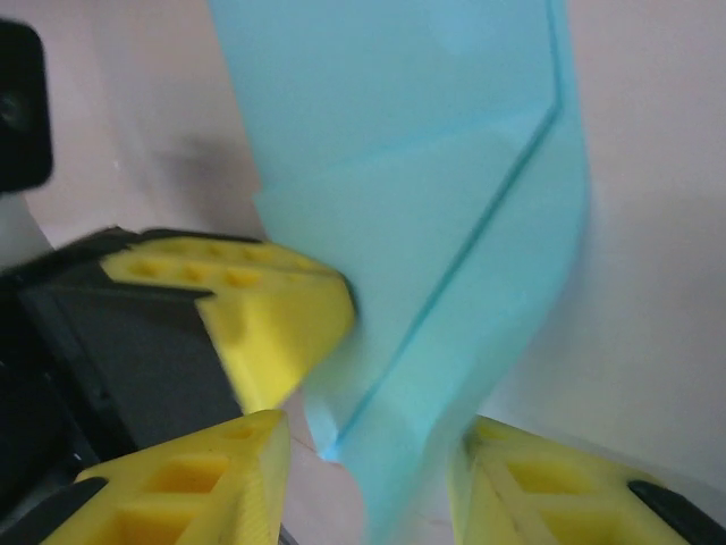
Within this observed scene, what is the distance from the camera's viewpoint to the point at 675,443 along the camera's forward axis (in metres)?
0.077

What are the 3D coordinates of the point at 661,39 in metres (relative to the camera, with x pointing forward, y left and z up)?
(0.063, -0.043, 0.033)

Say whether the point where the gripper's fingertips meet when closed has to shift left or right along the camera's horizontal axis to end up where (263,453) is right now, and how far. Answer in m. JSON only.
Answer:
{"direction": "left", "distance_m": 0.018}

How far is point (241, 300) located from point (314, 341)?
0.076 ft

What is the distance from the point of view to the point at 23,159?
0.386 feet

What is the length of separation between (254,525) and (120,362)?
0.188ft

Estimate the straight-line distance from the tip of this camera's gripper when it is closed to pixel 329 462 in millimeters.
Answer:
84

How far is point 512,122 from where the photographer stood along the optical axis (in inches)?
3.23

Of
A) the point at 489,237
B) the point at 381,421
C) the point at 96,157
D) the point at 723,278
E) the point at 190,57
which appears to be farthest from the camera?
the point at 96,157

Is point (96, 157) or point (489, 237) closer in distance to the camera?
point (489, 237)

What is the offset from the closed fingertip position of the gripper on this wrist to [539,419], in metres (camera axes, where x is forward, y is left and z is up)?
(0.002, -0.037, 0.002)

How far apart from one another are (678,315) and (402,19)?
77 millimetres

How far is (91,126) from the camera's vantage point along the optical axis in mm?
266

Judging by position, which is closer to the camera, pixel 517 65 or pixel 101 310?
pixel 517 65

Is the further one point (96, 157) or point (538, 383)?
point (96, 157)

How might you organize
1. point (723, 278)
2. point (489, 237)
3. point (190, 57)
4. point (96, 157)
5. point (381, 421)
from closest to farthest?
point (723, 278) < point (489, 237) < point (381, 421) < point (190, 57) < point (96, 157)

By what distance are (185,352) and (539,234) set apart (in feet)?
0.265

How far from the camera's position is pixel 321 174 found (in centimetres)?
12.5

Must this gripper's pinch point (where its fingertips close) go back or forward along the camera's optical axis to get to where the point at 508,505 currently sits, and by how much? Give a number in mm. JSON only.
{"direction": "back", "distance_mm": 35}

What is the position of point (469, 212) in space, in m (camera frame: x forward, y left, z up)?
(0.094, -0.023, 0.013)

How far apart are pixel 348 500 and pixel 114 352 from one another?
0.343ft

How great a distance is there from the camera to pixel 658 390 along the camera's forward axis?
0.077 m

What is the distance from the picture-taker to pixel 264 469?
7.6 cm

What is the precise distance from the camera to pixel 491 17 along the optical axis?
0.079 meters

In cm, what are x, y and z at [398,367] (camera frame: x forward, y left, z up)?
(12.4, -1.1, -2.6)

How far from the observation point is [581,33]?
0.070 meters

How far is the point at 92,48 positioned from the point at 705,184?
0.271 meters
